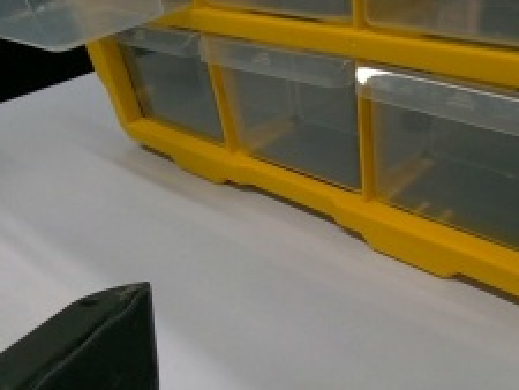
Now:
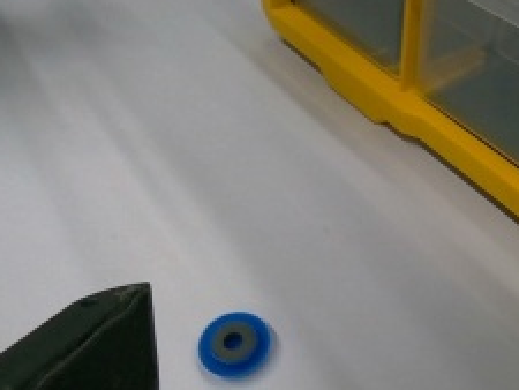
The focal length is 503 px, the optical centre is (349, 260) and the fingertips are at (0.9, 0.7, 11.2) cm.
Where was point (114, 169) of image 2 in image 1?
out of view
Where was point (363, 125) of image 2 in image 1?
[211, 188]
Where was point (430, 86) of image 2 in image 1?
[251, 146]
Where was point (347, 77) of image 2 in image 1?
[191, 155]
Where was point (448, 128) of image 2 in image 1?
[267, 168]
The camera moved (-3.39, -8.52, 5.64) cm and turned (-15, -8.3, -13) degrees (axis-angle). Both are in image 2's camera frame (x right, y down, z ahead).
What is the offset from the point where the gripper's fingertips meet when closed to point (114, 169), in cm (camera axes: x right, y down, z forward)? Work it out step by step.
Same point in image 1: out of view, so can't triangulate
Depth by eye ≈ 27.5 cm
Right of the camera ≈ -13.0 cm
Down from the camera ≈ -5.0 cm
Offset = (right, down, depth) − fingertips = (-13.0, -5.0, 27.5) − (0.9, 0.7, 11.2) = (-13.9, -5.7, 16.3) cm
Between the fingers? no
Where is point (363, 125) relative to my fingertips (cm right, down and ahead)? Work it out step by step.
Same point in image 1: (211, 188)
Lens distortion: small
With the camera's turn undone = (211, 188) rotated by (15, 8.3, 13) degrees = (315, 26)
Shift in y = 26 − 125 = -99 px
Pixels from centre = 26 − 260 = -234 px
Depth = (focal length × move down − pixels from centre × move ahead) / shift = (503 × (-8.52) − (-234) × 5.64) / (-99) = (-4285.56 − (-1319.76)) / (-99) = -2965.8 / (-99) = 30.0 cm
Right of the camera = (x − centre x) × depth / focal length = (363 − 349) × 30.0 / 503 = 0.8 cm
Down from the camera = (y − centre y) × depth / focal length = (125 − 260) × 30.0 / 503 = -8.1 cm
Offset = (right, down, depth) − fingertips = (0.8, -8.1, 30.0) − (0.9, 0.7, 11.2) = (-0.1, -8.8, 18.8) cm
Between the fingers? no
